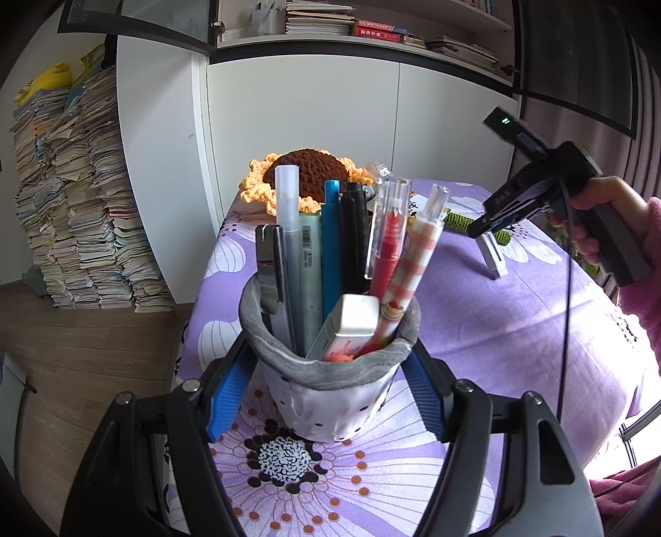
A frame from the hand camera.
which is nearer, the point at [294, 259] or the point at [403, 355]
the point at [403, 355]

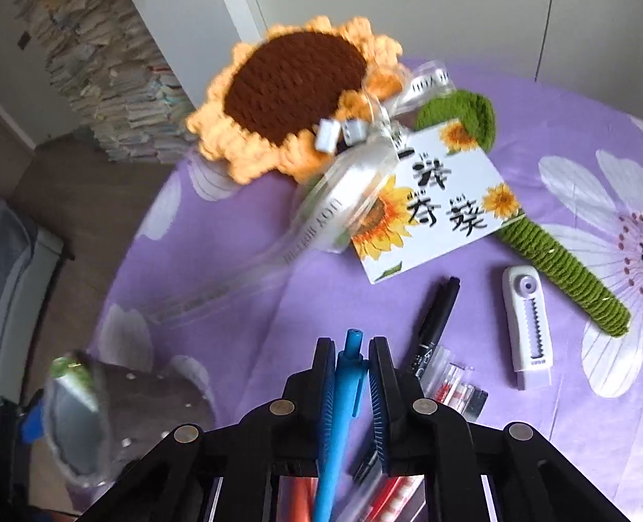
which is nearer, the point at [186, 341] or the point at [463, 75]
the point at [186, 341]

